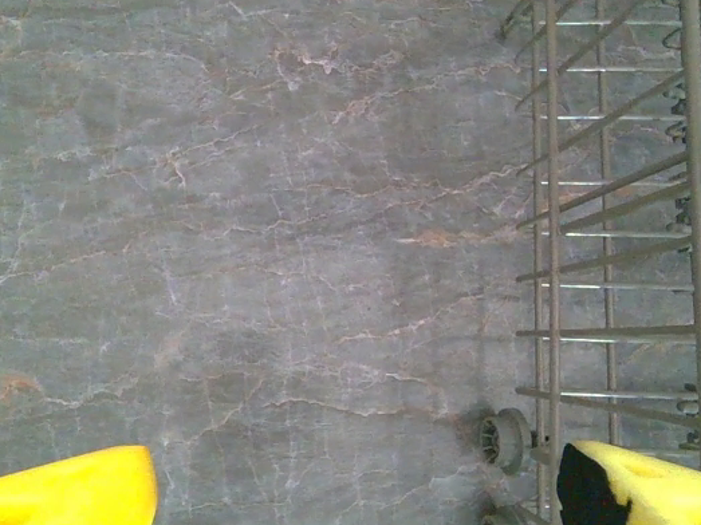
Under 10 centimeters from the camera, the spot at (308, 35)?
No.
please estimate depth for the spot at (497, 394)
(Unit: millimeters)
Approx. 311 millimeters.
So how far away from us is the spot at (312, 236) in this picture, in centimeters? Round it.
Approx. 31 centimeters.
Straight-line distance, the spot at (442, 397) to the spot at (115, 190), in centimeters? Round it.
Approx. 22 centimeters.
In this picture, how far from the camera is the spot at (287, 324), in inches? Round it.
Approx. 12 inches.
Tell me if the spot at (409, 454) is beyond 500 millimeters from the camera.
No.
